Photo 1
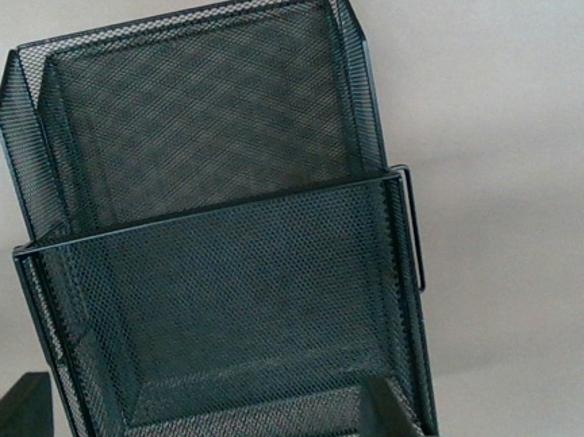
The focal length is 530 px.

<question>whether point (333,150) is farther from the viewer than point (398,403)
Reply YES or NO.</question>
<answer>YES.</answer>
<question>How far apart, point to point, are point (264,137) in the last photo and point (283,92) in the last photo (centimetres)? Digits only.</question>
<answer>4.3</answer>
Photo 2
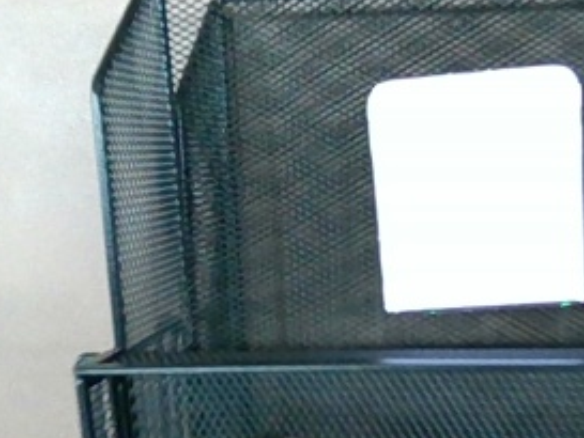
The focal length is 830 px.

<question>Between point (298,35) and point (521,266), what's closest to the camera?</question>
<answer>point (521,266)</answer>
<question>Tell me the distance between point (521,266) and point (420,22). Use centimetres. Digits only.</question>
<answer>13.4</answer>
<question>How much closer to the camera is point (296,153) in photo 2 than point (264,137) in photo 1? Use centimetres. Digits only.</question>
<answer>7.2</answer>
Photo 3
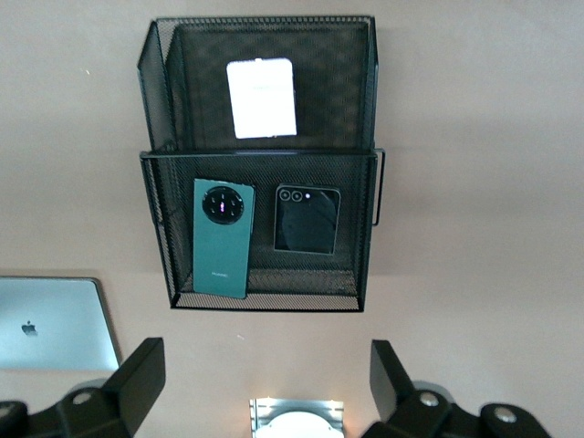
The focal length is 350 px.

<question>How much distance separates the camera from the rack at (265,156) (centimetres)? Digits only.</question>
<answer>36.7</answer>
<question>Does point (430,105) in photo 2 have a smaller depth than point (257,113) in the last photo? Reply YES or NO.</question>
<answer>YES.</answer>
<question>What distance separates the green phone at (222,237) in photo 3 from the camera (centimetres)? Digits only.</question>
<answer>42.3</answer>
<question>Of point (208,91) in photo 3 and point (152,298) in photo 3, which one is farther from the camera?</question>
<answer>point (152,298) in photo 3</answer>
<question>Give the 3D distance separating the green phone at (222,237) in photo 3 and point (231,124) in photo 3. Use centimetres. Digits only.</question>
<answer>17.4</answer>
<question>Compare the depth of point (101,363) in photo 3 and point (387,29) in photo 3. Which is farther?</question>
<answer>point (101,363) in photo 3</answer>
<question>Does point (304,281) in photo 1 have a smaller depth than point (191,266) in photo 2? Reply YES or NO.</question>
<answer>NO.</answer>
